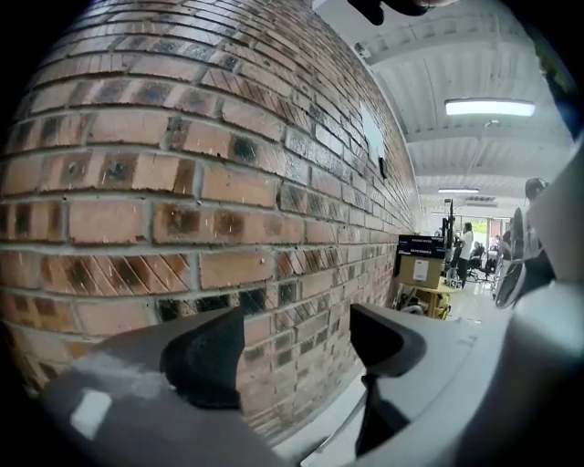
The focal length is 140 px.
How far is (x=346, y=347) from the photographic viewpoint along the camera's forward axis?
0.484 metres

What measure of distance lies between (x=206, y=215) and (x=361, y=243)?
0.457m

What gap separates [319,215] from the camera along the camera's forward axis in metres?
0.295

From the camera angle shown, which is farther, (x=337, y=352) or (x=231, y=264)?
(x=337, y=352)

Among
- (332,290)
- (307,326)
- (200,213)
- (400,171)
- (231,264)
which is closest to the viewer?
(200,213)

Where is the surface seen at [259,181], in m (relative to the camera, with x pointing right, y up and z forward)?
(-0.055, 0.086, 0.198)

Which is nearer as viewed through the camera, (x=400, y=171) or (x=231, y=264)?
(x=231, y=264)

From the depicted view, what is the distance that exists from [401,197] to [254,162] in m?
1.305

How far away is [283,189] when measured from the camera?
0.749 feet

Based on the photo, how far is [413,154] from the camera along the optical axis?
2.062 metres

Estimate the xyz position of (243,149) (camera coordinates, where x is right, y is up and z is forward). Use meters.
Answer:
(-0.077, 0.131, 0.175)

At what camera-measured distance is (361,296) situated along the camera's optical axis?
509mm

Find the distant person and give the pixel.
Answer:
(465, 245)

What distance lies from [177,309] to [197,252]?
82 mm

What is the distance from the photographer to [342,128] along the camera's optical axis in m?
0.341

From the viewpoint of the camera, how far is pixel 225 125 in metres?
0.152

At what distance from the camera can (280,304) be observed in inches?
9.53

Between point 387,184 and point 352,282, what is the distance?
58.6 centimetres
